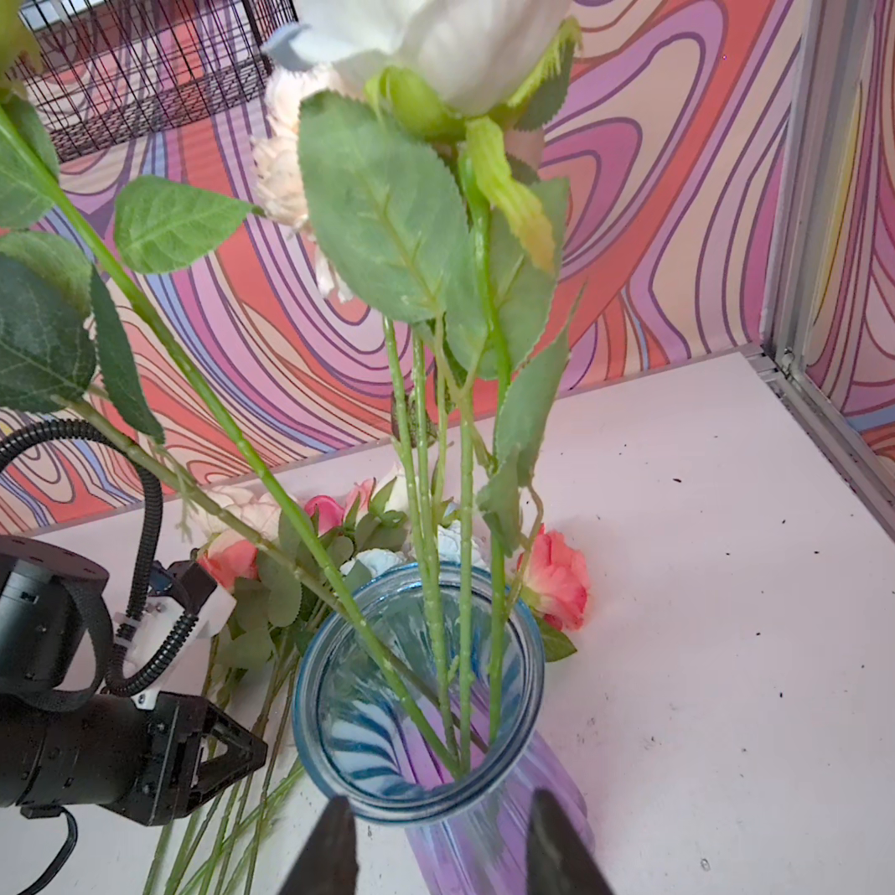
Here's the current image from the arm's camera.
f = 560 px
**Question:** Right or left: which way to slide the gripper toward the vase near (371, 763)? Answer in a sentence.
**Answer:** Aligning the TCP with the vase near (371, 763) requires a shift to the left.

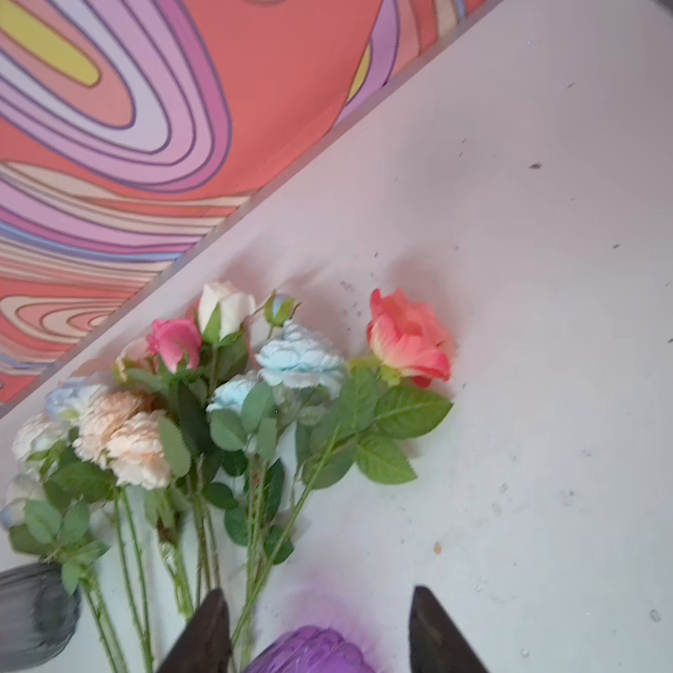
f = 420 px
**Question:** Right or left: which way to slide the gripper toward the pink rose near (411, 344)? Answer in a sentence.
**Answer:** Aligning the TCP with the pink rose near (411, 344) requires a shift to the right.

